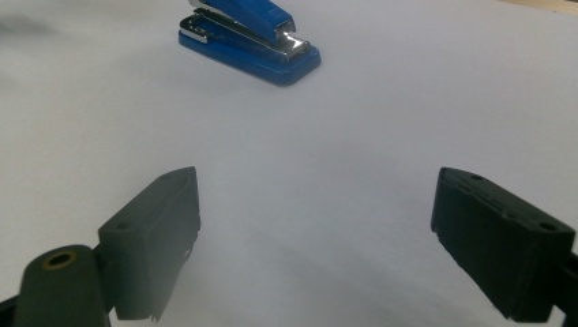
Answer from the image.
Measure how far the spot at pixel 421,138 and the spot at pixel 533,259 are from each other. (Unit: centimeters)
12.8

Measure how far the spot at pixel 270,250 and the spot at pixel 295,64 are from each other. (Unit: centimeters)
14.1

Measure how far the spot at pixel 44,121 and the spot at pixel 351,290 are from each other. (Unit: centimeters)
23.1

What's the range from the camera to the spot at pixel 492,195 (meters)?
0.077

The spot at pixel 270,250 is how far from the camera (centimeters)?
13.9

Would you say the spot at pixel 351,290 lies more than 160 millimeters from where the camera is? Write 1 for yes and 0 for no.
0

